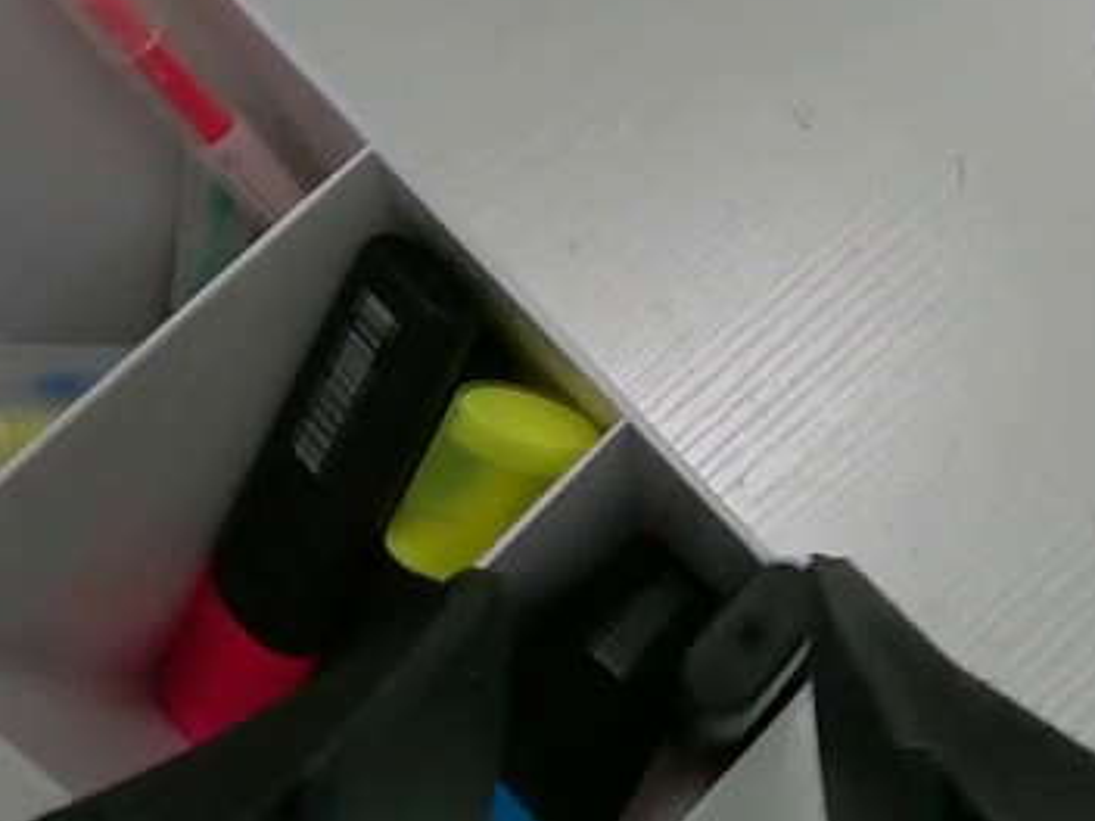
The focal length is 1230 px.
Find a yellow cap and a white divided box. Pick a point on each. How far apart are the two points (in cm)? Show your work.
Yellow cap: pixel (483, 471), depth ≈ 19.5 cm
White divided box: pixel (41, 269), depth ≈ 20.2 cm
Offset across the image ≈ 8.2 cm
Depth offset = 20.2 - 19.5 = 0.7 cm
Distance = sqrt(offset across the image^2 + depth offset^2) = sqrt(8.2^2 + 0.7^2) = 8.2 cm
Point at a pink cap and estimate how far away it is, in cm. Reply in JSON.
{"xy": [222, 657], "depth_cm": 21.8}
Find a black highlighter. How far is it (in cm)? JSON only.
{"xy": [748, 642], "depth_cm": 16.0}
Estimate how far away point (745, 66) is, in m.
0.318
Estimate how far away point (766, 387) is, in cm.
29.0
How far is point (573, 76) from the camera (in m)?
0.318
